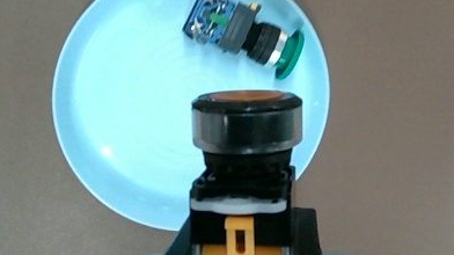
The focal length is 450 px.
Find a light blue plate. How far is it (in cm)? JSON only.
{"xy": [130, 74], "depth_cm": 30.2}
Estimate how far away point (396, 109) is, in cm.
36.0
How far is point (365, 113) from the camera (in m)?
0.353
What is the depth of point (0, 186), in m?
0.287
